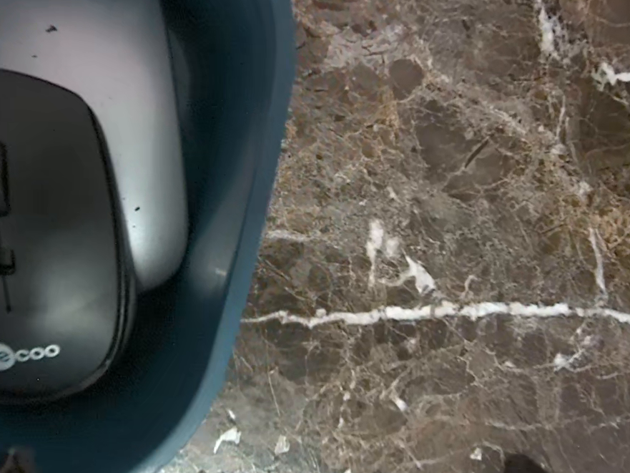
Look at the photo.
Depth check: is the dark teal storage box at pixel (258, 75) in front of the black mouse at pixel (6, 240) from the camera's point of view? Yes or no?
No.
How far does the dark teal storage box at pixel (258, 75) sit from the black mouse at pixel (6, 240)?
8.1 cm.
Is the point at (25, 97) nearer the camera than the point at (260, 281), or is it the reverse?
The point at (25, 97).
farther from camera: the point at (141, 43) than the point at (597, 216)? Yes or no?
No.
Could you work out the distance between the point at (210, 121) and the point at (25, 97)?
7.2 cm.
The point at (210, 121) is how far from the camera?
17.6 cm.
